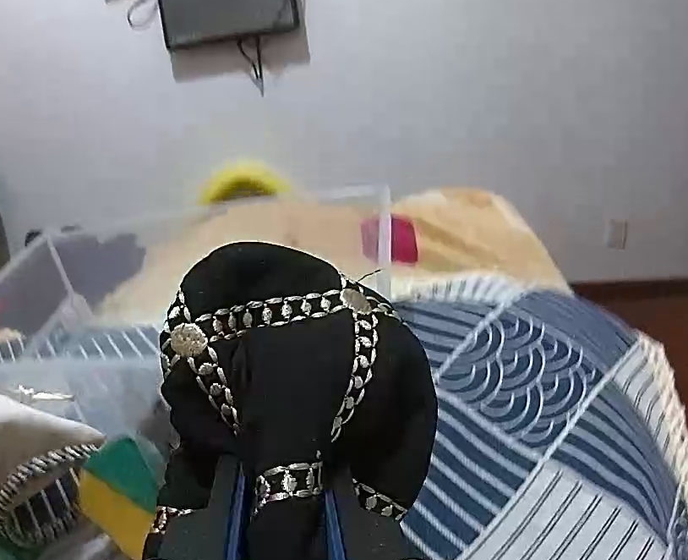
what is distance between the point at [125, 170] and the point at [559, 266]
(in centimeters) Round it. Say it as you would aloud. Answer: one hundred fifty centimetres
What's the 3D distance the point at [515, 354] to the point at [488, 22]? (in centimeters) Round it. Say it as you would aloud. Answer: one hundred forty-six centimetres
How far off is the point at [559, 266] from whoever took this picture? (in centimeters) Round it. Say it as you would aloud. Answer: one hundred seventy-five centimetres
Distance of the point at [106, 110] from the lens? (in centimeters) Round it. Say it as you would aloud. Answer: one hundred forty-eight centimetres
Estimate the depth separation of the point at [125, 170] relative to the point at [515, 354]. (in centimeters) Round it. Say it as you would aloud. Answer: one hundred thirty centimetres
What depth does the camera see the point at [488, 22] at? (in centimeters) Round it. Say it as you would aloud. Answer: one hundred forty-one centimetres
